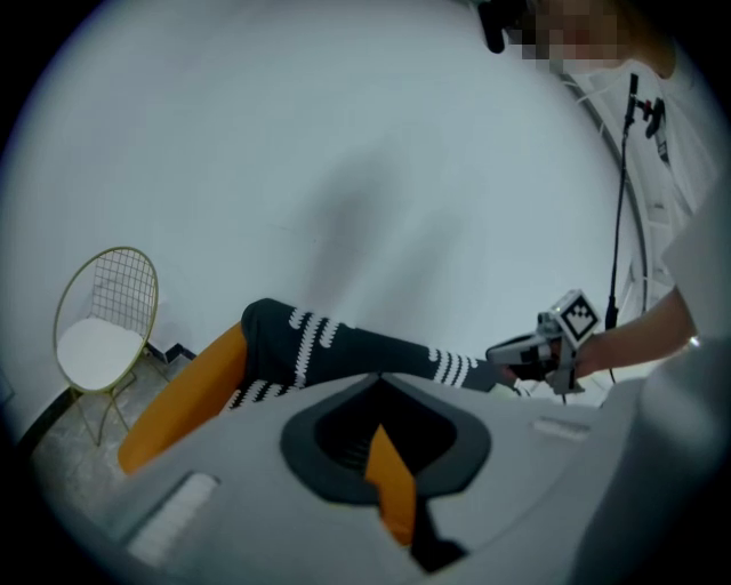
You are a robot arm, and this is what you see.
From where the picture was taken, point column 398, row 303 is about seven hundred twenty-four millimetres away.
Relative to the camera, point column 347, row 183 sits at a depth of five hundred fifty-eight millimetres.
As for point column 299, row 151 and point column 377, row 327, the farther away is point column 377, row 327.
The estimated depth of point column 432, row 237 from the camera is six hundred forty-five millimetres.
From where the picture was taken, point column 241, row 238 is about five hundred seventy-eight millimetres away.
